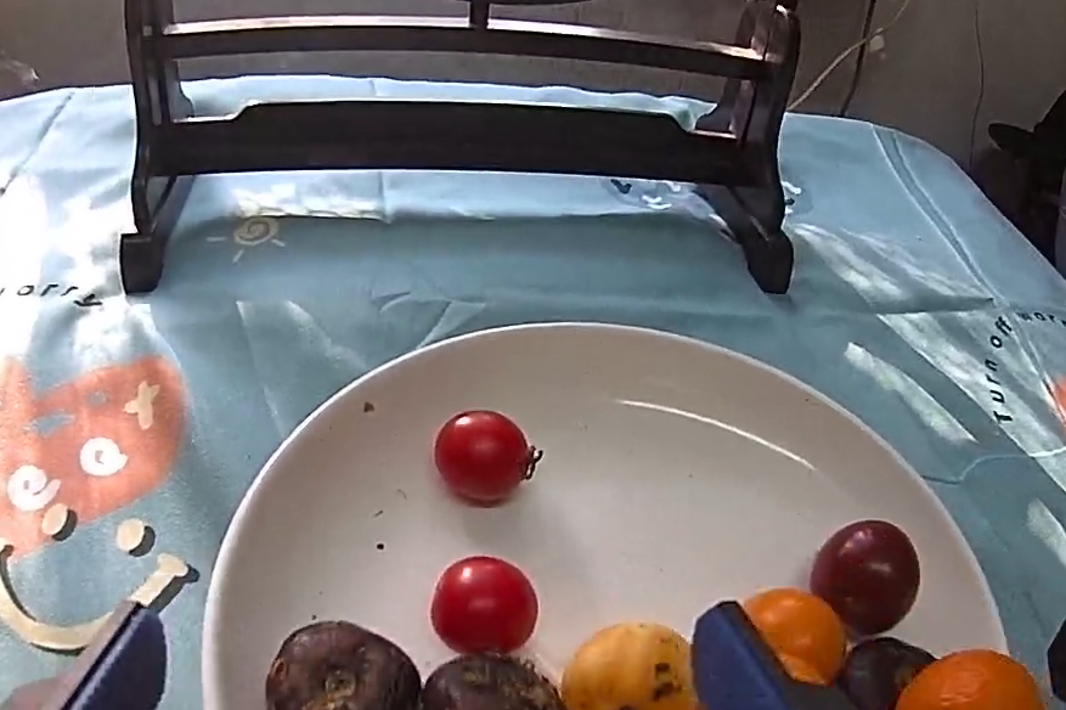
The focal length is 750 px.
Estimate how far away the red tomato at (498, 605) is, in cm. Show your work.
Actual size ≈ 3.1 cm
Endpoints: (430, 605), (536, 605)
Size in pixels = 536 − 430 = 106 px
Depth = focal length × actual size ÷ size in pixels = 750 × 3.1 ÷ 106 = 21.9 cm
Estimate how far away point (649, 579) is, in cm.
24.1
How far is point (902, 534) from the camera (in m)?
0.212
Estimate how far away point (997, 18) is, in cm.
85.3
